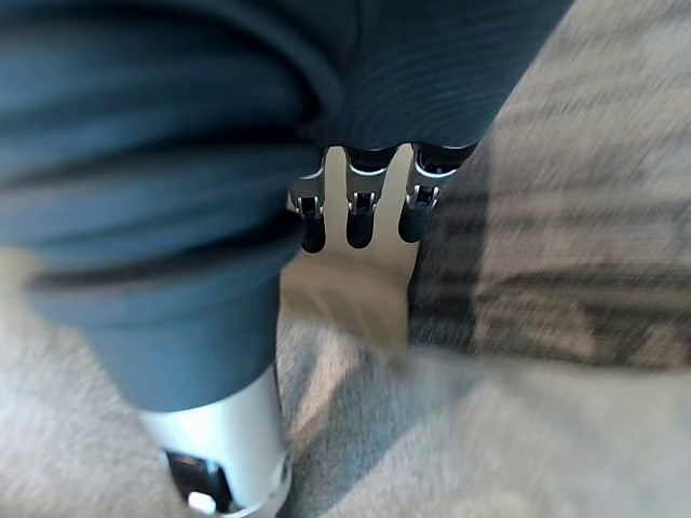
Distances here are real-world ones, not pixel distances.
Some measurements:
### What is the distance between pixel column 123, row 407 and pixel column 53, row 146, measured point to point? A rough figure will do.
roughly 0.12 m

### Please compute the straight-line distance between pixel column 257, row 475 and pixel column 428, row 160. A rough figure will do.
roughly 0.11 m

### Camera distance of pixel column 123, row 407? A rough figure will do.
roughly 0.12 m

### What is the depth value of pixel column 365, row 194? A rough figure will do.
roughly 0.15 m

### Kindly provide the distance between pixel column 365, row 194 and pixel column 147, row 396. A rough figure will do.
roughly 0.12 m

### What distance is pixel column 428, row 160 from the camera at? A rough figure will do.
roughly 0.12 m

### What depth would a depth sensor at the camera report for pixel column 147, row 396? A rough figure will do.
roughly 0.06 m

### Give me the range from the camera to pixel column 257, row 475. A rough figure will do.
roughly 0.07 m

